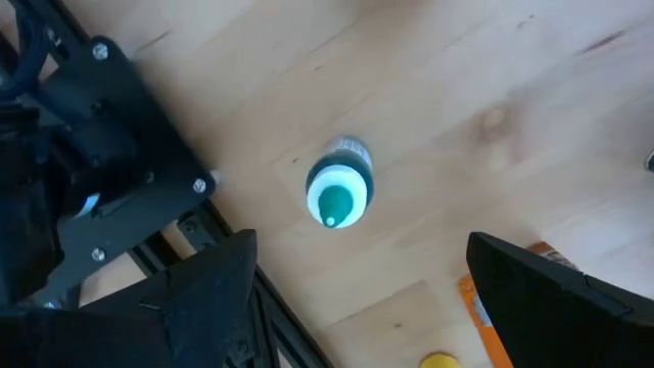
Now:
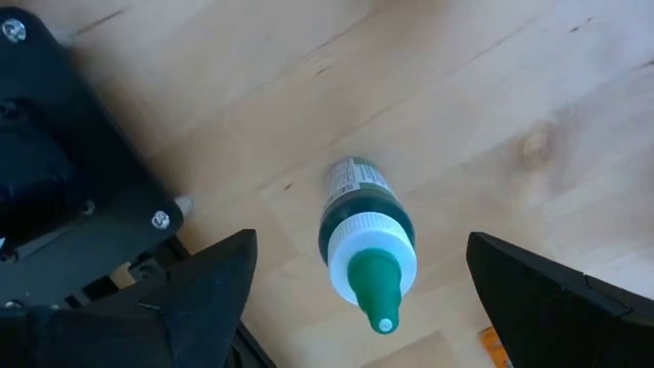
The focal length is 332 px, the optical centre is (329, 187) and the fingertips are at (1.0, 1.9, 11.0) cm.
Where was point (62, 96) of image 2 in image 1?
[131, 96]
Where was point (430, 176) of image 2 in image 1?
[407, 148]
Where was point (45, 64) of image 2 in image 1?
[119, 74]
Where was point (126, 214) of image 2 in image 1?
[175, 181]
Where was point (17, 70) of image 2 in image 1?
[101, 79]
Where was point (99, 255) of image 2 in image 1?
[156, 213]
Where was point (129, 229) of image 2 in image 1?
[176, 193]
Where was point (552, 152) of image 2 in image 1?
[509, 127]
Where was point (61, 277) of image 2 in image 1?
[130, 230]
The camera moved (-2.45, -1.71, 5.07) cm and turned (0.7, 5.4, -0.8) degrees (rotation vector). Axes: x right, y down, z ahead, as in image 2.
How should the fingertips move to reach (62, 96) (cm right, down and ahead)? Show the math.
Same point in image 1: (131, 96)
Lens distortion: small
Corrected for the turn = (131, 96) rotated by (-0.7, -5.4, 0.8) degrees = (88, 92)
Parallax in x = 88 - 62 = 26 px
Pixels from centre = 88 - 329 = -241 px
Depth = (focal length * move right - pixels from centre * move ahead) / parallax = (332 * (-2.45) - (-241) * 5.07) / 26 = (-813.4 - (-1221.87)) / 26 = 408.47 / 26 = 15.7 cm
Right of the camera: about -12.8 cm
Down from the camera: about -4.4 cm
From the fingertips = (right, down, depth) - fingertips = (-12.8, -4.4, 15.7) - (1.0, 1.9, 11.0) = (-13.8, -6.3, 4.7) cm
Would the fingertips close on that exact spot? no
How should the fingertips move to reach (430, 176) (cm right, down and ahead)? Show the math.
Same point in image 1: (407, 148)
Lens distortion: small
Corrected for the turn = (407, 148) rotated by (-0.7, -5.4, 0.8) degrees = (375, 154)
Parallax in x = 375 - 430 = -55 px
Pixels from centre = 375 - 329 = 46 px
Depth = (focal length * move right - pixels from centre * move ahead) / parallax = (332 * (-2.45) - 46 * 5.07) / (-55) = (-813.4 - 233.22) / (-55) = -1046.62 / (-55) = 19.0 cm
Right of the camera = (x - centre x) * depth / focal length = (430 - 329) * 19.0 / 332 = 5.8 cm
Down from the camera = (y - centre y) * depth / focal length = (176 - 187) * 19.0 / 332 = -0.6 cm
From the fingertips = (right, down, depth) - fingertips = (5.8, -0.6, 19.0) - (1.0, 1.9, 11.0) = (4.8, -2.5, 8.0) cm
Would the fingertips close on that exact spot? no
